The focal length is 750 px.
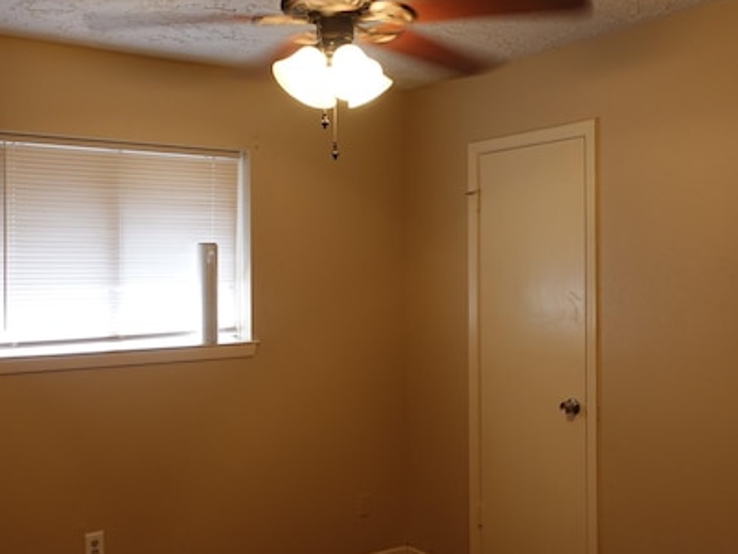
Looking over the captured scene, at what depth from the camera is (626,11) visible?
277 cm

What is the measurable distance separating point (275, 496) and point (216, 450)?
15.7 inches

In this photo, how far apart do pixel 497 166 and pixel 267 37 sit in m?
1.21

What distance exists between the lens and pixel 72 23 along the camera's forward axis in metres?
2.69

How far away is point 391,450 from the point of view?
394 cm

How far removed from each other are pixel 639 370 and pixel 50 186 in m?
2.44

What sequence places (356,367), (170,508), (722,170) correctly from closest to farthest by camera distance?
1. (722,170)
2. (170,508)
3. (356,367)

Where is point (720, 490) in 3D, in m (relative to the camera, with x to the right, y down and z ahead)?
(1.21, 0.74, 2.72)

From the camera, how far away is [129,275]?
3.18 metres

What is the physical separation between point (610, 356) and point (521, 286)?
507 millimetres

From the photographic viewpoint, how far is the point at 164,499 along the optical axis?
320 cm

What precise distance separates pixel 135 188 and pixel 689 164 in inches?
86.4

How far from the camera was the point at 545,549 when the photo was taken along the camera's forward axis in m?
3.29

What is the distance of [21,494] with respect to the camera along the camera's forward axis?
2857mm

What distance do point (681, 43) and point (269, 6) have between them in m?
1.50

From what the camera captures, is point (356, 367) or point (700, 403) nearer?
point (700, 403)

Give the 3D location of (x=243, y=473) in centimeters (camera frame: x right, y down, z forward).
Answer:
(-58, 91, 342)

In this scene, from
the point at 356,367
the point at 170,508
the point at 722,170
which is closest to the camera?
the point at 722,170

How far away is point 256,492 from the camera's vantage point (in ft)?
11.4

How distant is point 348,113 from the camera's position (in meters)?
3.80

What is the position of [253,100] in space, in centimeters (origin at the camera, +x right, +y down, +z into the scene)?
(-54, -83, 345)

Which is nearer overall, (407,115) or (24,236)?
(24,236)

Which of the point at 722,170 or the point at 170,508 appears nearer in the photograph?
the point at 722,170
